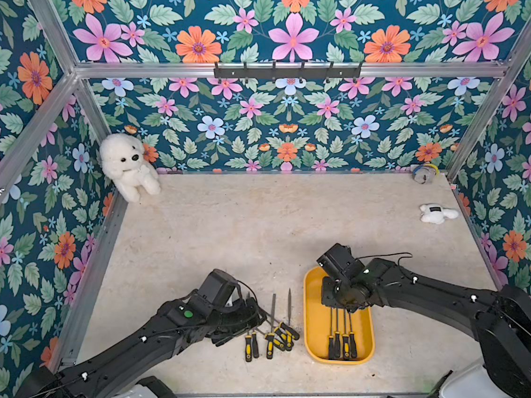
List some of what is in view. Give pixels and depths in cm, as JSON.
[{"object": "white plush bear", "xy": [131, 174], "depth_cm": 108.8}]
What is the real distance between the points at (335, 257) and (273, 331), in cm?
29.7
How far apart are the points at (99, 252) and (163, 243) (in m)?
0.217
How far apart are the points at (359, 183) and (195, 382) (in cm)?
81.3
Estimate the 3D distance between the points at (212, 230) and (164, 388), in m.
0.487
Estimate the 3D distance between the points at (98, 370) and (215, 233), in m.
0.631
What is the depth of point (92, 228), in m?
1.095
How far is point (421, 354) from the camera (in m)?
0.846
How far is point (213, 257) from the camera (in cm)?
101.8
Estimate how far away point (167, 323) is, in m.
0.581
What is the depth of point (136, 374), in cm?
51.0
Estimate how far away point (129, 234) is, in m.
1.074
